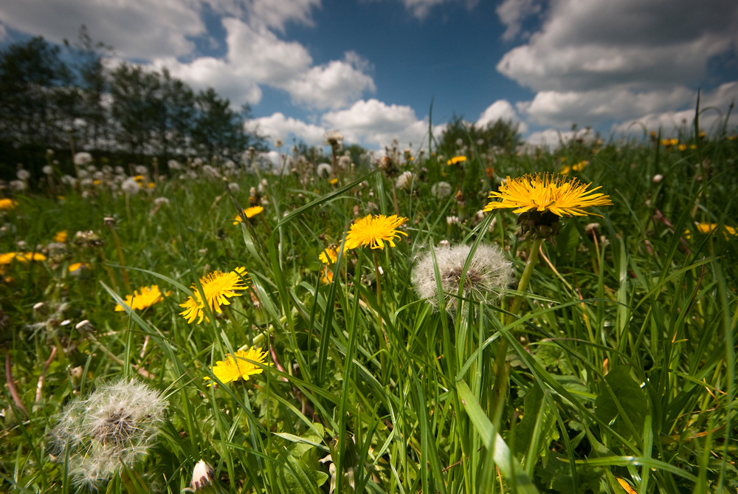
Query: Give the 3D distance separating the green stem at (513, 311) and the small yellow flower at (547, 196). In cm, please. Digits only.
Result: 4.3
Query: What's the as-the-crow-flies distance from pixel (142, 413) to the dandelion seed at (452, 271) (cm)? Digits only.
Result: 13.8
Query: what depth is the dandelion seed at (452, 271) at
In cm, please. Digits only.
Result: 17.4
